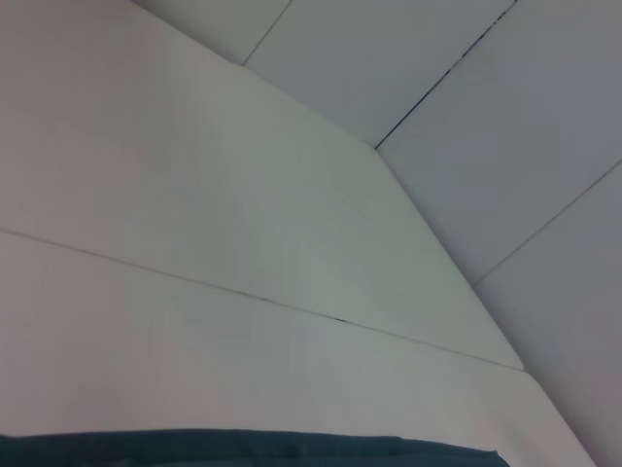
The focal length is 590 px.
When you look at this picture and think about how far things are from the camera, which would you say is nearer, the spot @ column 243, row 449 or the surface at column 596, row 197? the spot @ column 243, row 449
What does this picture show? It shows plain pale panels with thin seams meeting at an angled edge, with a strip of something dark teal along the bottom.
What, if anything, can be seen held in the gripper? Nothing that can be seen
Give me the depth of the surface at column 82, row 235. Round it. Spell it out. forty-three centimetres
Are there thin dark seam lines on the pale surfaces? Yes, there are several
